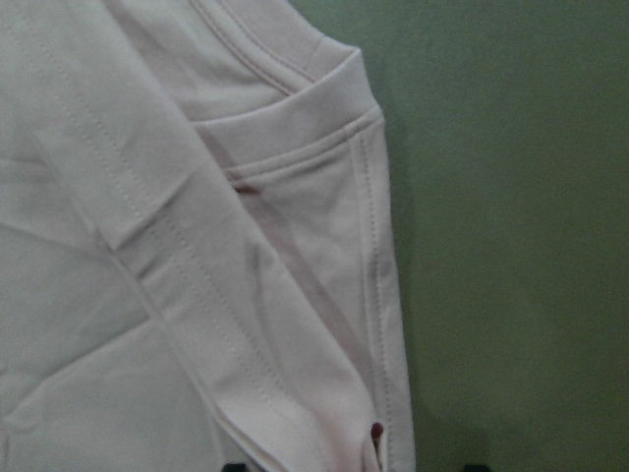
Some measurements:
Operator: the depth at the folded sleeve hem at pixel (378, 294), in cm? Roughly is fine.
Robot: 15
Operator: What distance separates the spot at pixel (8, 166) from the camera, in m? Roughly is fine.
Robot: 0.15
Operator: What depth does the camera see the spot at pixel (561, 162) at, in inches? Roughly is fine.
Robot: 6
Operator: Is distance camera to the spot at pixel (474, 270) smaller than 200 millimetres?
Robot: Yes
